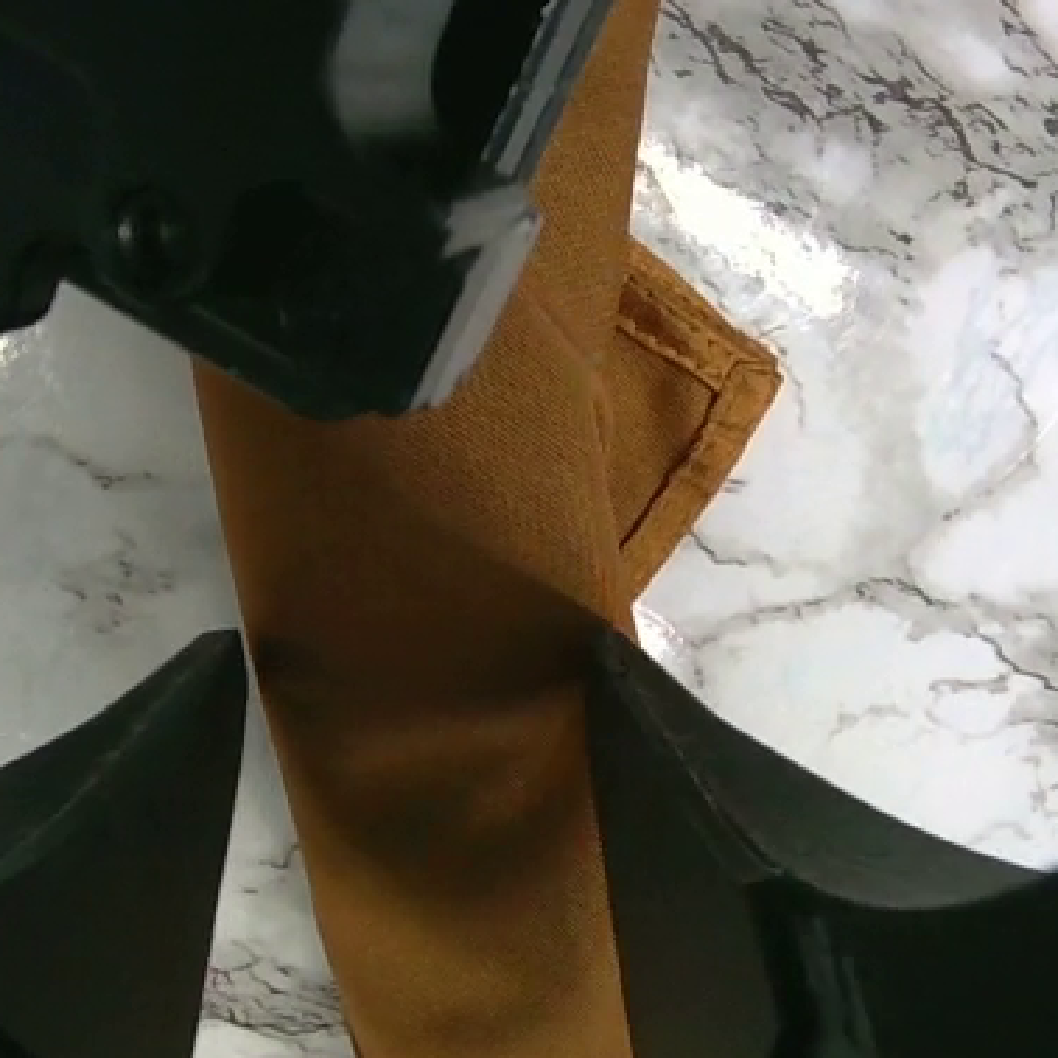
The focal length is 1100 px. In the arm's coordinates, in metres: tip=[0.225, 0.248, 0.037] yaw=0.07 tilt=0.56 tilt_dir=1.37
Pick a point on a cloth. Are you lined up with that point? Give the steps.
Cloth: at (429, 563)
Where the gripper would land: (413, 660)
Gap right in the image ≈ 0.002 m
Gap up in the image ≈ 0.016 m
Image right, in the arm's axes = (cos(yaw), sin(yaw)) = (cos(0.07), sin(0.07)) = (0.998, 0.070)
Image up, in the arm's axes = (-sin(yaw), cos(yaw)) = (-0.070, 0.998)
Move = gap right × image right + gap up × image up = 0.002 × (0.998, 0.070) + 0.016 × (-0.070, 0.998) = (0.001, 0.016) m
Goal = tip + move = (0.225, 0.248) + (0.001, 0.016) = (0.226, 0.264) m
Length of the move = √(0.001² + 0.016²) = 0.016 m
Lined up (within 0.02 m)? 0.016 < 0.02, so yes
